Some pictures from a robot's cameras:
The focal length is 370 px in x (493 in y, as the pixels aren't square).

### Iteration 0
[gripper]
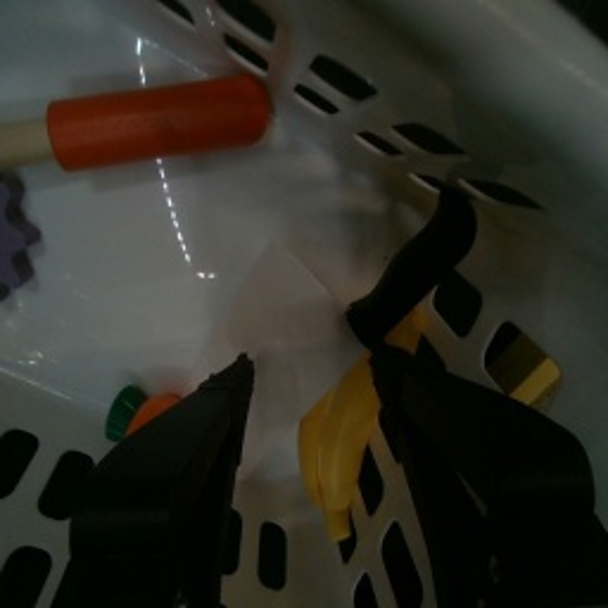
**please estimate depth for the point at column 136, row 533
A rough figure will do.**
roughly 3 inches

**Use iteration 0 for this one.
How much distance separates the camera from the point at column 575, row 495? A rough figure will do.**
roughly 3 inches


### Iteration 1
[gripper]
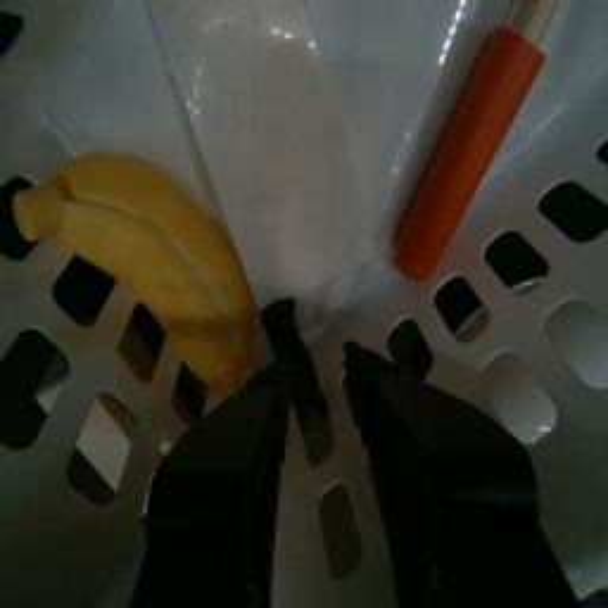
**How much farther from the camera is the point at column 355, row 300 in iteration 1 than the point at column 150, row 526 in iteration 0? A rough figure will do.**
4 inches

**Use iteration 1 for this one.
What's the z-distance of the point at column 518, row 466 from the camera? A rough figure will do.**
roughly 3 inches

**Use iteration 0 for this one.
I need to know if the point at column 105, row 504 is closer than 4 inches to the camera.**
yes

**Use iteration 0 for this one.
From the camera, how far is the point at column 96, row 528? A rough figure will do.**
roughly 3 inches

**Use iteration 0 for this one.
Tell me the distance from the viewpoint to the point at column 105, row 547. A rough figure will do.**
roughly 3 inches

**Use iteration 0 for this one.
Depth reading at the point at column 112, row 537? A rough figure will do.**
roughly 3 inches

